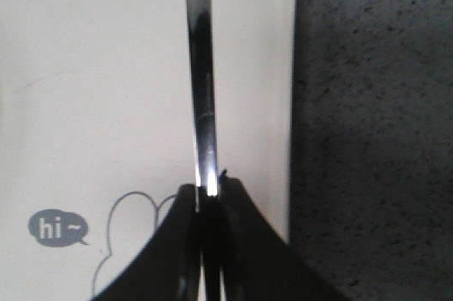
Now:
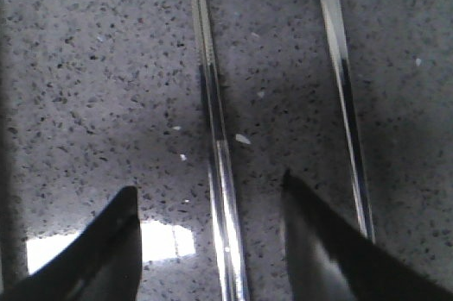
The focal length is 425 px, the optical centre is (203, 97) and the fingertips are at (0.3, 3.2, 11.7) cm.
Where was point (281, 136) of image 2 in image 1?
out of view
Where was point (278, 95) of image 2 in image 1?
out of view
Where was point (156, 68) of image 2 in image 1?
out of view
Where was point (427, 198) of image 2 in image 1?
out of view
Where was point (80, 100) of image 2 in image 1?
[373, 66]
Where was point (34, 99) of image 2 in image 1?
[327, 58]
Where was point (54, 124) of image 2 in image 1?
[344, 84]
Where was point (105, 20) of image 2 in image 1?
out of view
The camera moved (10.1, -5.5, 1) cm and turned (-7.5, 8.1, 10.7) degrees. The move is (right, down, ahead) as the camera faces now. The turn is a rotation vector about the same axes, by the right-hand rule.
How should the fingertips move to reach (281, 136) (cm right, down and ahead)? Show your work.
Same point in image 1: out of view, so can't triangulate
Estimated depth ≈ 19.4 cm
Right of the camera = (x − centre x) × depth ÷ focal length = (281 − 203) × 19.4 ÷ 425 = 3.6 cm
Down from the camera = (y − centre y) × depth ÷ focal length = (136 − 97) × 19.4 ÷ 425 = 1.8 cm
Offset = (right, down, depth) − fingertips = (3.6, 1.8, 19.4) − (0.3, 3.2, 11.7) = (3.3, -1.4, 7.7) cm
Between the fingers? no
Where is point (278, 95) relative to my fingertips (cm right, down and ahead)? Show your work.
Same point in image 1: out of view, so can't triangulate
Estimated depth ≈ 19.5 cm
Right of the camera = (x − centre x) × depth ÷ focal length = (278 − 203) × 19.5 ÷ 425 = 3.4 cm
Down from the camera = (y − centre y) × depth ÷ focal length = (95 − 97) × 19.5 ÷ 425 = -0.1 cm
Offset = (right, down, depth) − fingertips = (3.4, -0.1, 19.5) − (0.3, 3.2, 11.7) = (3.1, -3.3, 7.8) cm
Between the fingers? no
